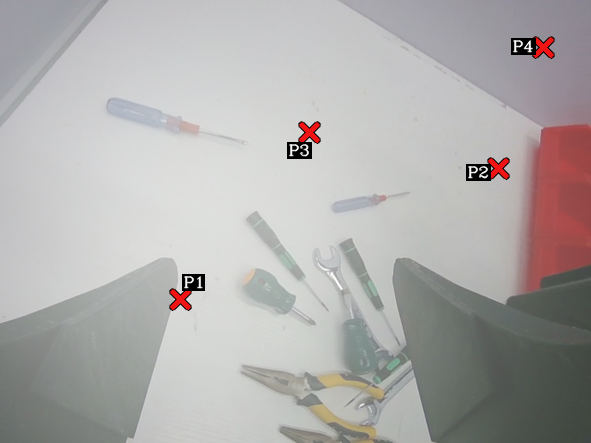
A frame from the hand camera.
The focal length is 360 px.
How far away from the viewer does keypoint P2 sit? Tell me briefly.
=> In camera coordinates, keypoint P2 has a depth of 629 millimeters.
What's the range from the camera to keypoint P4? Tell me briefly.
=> The z-distance from the camera to keypoint P4 is 589 millimeters.
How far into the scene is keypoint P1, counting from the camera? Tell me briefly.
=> In camera coordinates, keypoint P1 has a depth of 376 millimeters.
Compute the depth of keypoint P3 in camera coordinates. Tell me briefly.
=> The z-distance from the camera to keypoint P3 is 505 millimeters.
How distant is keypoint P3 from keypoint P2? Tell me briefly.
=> Keypoint P2 and keypoint P3 are 358 millimeters apart.
